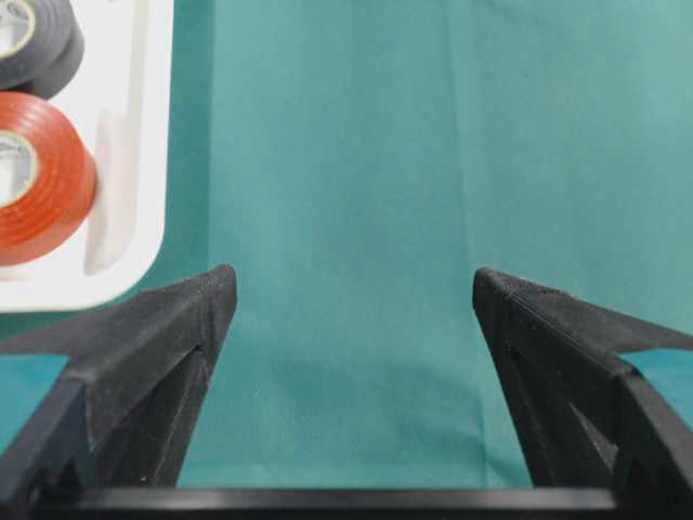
What is the true 3D distance from the surface at [60, 61] to the surface at [347, 134]? A rough figure will do.
Answer: Approximately 0.13 m
How far does the camera sit from the surface at [88, 411]? A rough figure will do.
Answer: Approximately 0.10 m
Can you measure the surface at [182, 306] to the surface at [218, 186]? A rough figure will do.
Answer: Approximately 0.18 m
If I'm looking through this camera, how far away is the surface at [418, 100]? A rough figure will do.
Answer: Approximately 0.33 m
From the camera, how far is the surface at [347, 134]? A rough figure will do.
Answer: Approximately 0.32 m
